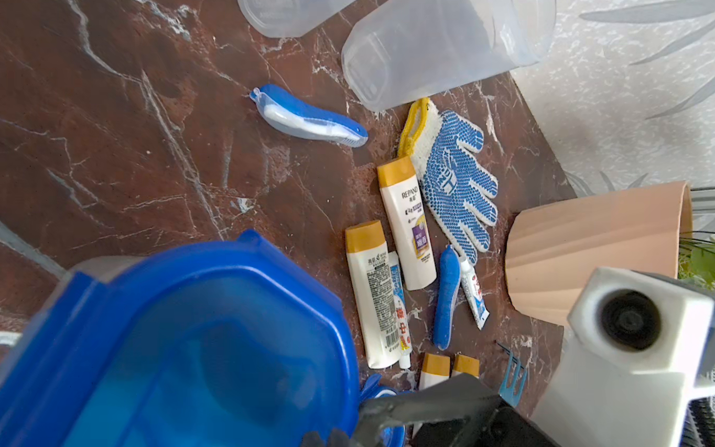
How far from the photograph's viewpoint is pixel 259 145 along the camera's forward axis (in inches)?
9.84

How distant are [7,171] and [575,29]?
63.7 cm

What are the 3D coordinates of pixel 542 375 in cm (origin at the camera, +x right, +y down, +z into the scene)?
(32.8, 25.9, 65.5)

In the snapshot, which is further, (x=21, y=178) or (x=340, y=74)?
(x=340, y=74)

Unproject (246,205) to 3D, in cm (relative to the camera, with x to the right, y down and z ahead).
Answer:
(-7.8, -1.2, 24.0)

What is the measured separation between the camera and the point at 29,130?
15.7cm

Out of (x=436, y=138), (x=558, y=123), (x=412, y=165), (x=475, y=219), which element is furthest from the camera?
(x=558, y=123)

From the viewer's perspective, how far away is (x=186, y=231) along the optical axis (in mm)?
209

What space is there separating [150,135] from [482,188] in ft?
1.32

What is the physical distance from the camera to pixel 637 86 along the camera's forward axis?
591mm

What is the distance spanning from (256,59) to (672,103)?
65.8 centimetres

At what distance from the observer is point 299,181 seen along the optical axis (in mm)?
274

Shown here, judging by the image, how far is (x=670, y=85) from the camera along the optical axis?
580mm

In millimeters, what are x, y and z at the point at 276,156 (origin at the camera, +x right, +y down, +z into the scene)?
(-61, -46, 260)

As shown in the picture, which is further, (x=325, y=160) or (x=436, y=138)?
(x=436, y=138)

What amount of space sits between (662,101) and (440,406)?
2.227 feet

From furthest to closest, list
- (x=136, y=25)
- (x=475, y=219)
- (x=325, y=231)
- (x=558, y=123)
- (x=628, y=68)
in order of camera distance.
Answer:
1. (x=558, y=123)
2. (x=628, y=68)
3. (x=475, y=219)
4. (x=325, y=231)
5. (x=136, y=25)

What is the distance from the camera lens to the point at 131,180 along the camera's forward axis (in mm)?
188

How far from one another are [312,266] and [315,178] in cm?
6.6

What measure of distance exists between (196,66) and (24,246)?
134 millimetres

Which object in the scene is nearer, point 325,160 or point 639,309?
point 639,309

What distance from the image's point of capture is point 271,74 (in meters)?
0.26

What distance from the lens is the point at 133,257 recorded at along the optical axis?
0.19 m
